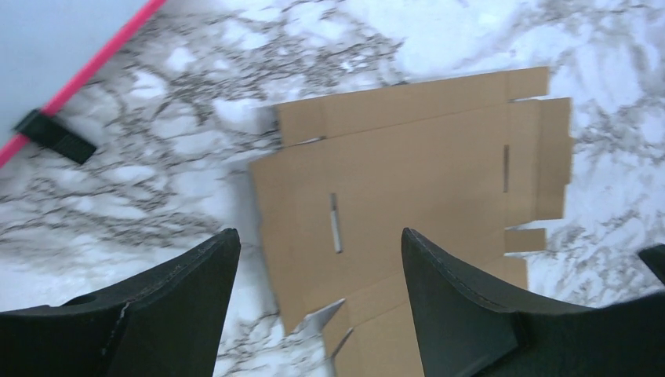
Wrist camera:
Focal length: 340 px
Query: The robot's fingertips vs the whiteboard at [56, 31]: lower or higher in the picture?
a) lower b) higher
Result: a
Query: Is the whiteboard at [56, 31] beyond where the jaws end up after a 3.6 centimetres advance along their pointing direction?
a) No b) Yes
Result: b
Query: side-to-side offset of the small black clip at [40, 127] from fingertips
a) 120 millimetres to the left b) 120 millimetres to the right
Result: a
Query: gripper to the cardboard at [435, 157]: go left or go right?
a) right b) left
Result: a
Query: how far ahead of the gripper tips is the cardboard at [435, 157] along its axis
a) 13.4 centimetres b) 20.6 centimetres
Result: a
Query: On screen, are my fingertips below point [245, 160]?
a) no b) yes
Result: b
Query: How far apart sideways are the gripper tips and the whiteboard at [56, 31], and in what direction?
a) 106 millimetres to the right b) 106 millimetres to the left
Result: b
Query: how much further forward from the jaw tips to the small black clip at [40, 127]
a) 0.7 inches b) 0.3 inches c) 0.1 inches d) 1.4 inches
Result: d
